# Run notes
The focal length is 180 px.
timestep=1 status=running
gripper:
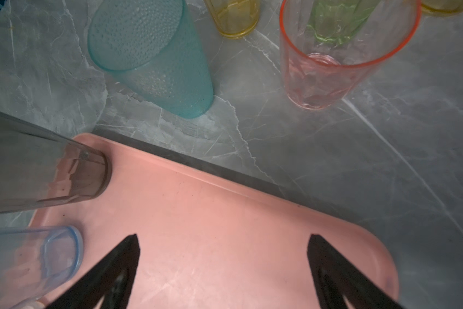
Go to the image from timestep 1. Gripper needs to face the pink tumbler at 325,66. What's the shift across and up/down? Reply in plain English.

Along its own axes, the gripper should go toward the pink tumbler at 325,66 by 6.7cm right and 7.4cm up.

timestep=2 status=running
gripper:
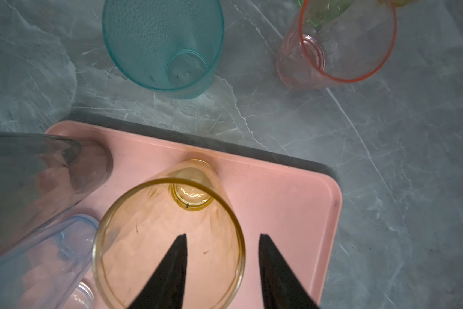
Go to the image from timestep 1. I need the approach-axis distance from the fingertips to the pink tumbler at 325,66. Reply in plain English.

In the gripper's forward direction, the gap from the tips to the pink tumbler at 325,66 measures 6.2cm.

